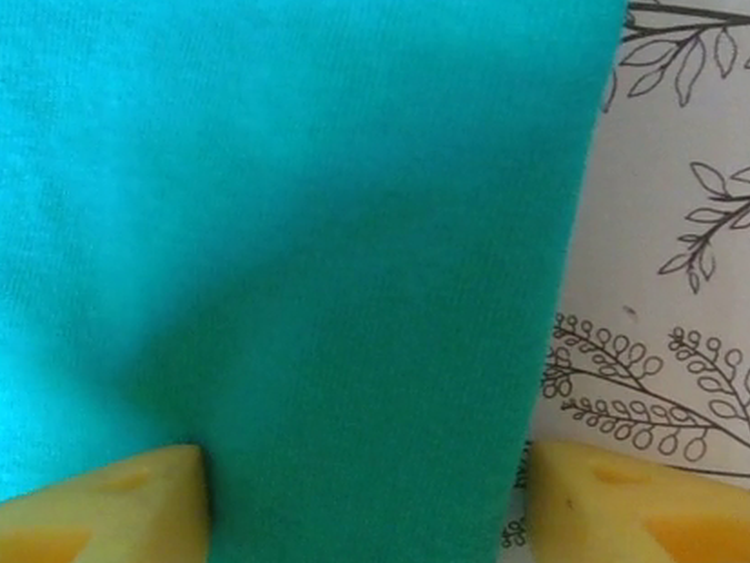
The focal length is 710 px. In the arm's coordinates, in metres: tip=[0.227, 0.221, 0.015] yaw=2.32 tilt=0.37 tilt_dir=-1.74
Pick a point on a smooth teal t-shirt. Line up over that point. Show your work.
Smooth teal t-shirt: at (191, 79)
Where the gripper would land: (368, 474)
Error right in the picture ≈ -0.017 m
Error up in the picture ≈ 0.052 m
Picture right, in the arm's axes = (cos(yaw), sin(yaw)) = (cos(2.32), sin(2.32)) = (-0.681, 0.732)
Picture up, in the arm's axes = (-sin(yaw), cos(yaw)) = (-0.732, -0.681)
Move = error right · picture right + error up · picture up = -0.017 · (-0.681, 0.732) + 0.052 · (-0.732, -0.681) = (-0.026, -0.048) m
New position = tip + move = (0.227, 0.221) + (-0.026, -0.048) = (0.201, 0.173) m
Distance to move = √((-0.026)² + (-0.048)²) = 0.055 m
Lined up before moving (within 0.02 m)? 0.055 ≥ 0.02, so no
